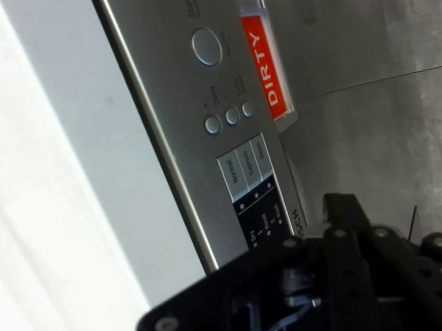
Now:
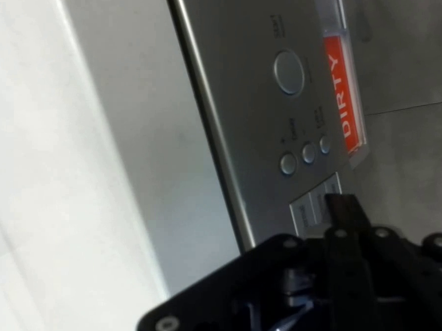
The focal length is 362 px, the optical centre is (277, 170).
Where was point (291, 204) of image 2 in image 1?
[218, 159]
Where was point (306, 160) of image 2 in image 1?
[229, 121]
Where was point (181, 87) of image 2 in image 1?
[106, 60]
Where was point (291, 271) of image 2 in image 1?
on the gripper
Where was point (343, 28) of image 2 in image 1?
[263, 8]
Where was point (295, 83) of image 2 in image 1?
[213, 56]
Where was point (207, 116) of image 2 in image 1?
[132, 84]
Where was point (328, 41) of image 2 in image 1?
[248, 20]
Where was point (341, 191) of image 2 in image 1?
[267, 150]
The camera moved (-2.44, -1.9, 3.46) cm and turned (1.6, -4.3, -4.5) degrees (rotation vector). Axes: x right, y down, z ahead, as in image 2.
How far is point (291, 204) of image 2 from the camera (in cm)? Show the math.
Same point in image 1: (218, 159)
Lens distortion: small
Without the rotation = (218, 159) rotated by (-1.6, 4.3, 4.5) degrees = (246, 166)
Parallax in x = 246 − 291 = -45 px
Pixels from centre = 246 − 277 = -31 px
Depth = (focal length × move right − pixels from centre × move ahead) / parallax = (362 × (-2.44) − (-31) × 3.46) / (-45) = (-883.28 − (-107.26)) / (-45) = -776.02 / (-45) = 17.2 cm
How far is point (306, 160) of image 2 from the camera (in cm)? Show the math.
Same point in image 1: (229, 121)
Lens distortion: small
Without the rotation = (229, 121) rotated by (-1.6, 4.3, 4.5) degrees = (260, 129)
Parallax in x = 260 − 306 = -46 px
Pixels from centre = 260 − 277 = -17 px
Depth = (focal length × move right − pixels from centre × move ahead) / parallax = (362 × (-2.44) − (-17) × 3.46) / (-46) = (-883.28 − (-58.82)) / (-46) = -824.46 / (-46) = 17.9 cm
